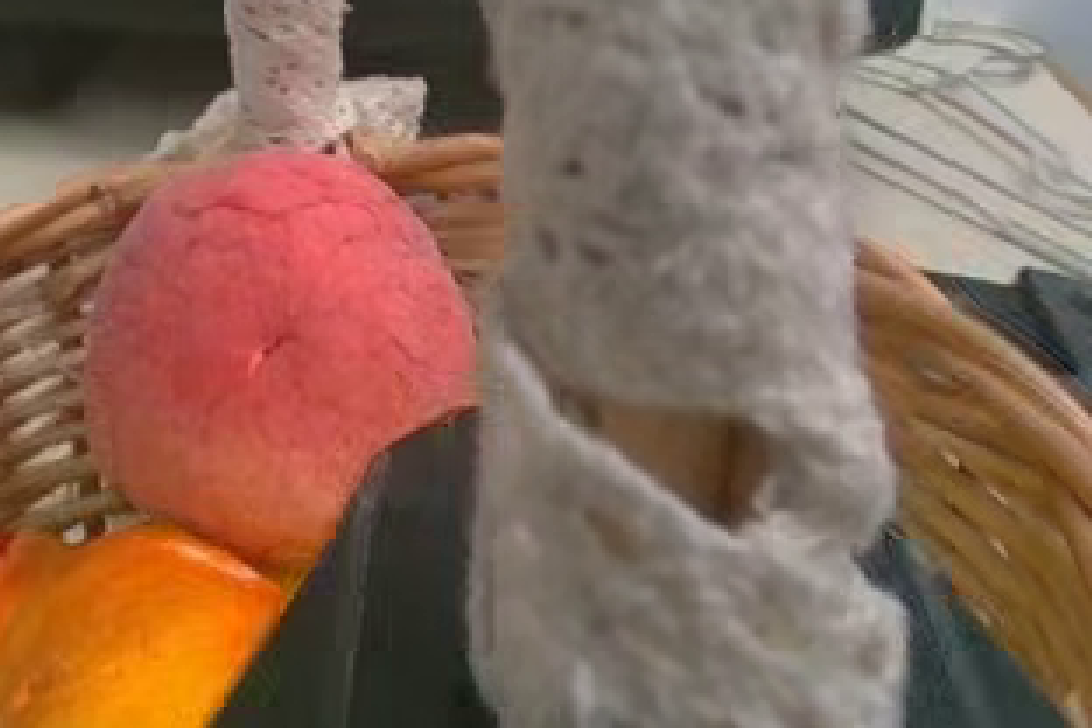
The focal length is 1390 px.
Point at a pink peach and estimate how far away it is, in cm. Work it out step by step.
Location: (281, 320)
Edges: (122, 488), (404, 206)
Size in the image = √((404 - 122)² + (488 - 206)²) = 399 px
Actual size ≈ 5.2 cm
Depth = focal length × actual size / size in the image = 1390 × 5.2 / 399 = 18.1 cm
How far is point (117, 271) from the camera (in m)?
0.183
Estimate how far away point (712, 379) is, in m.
0.057
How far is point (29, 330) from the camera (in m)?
0.228
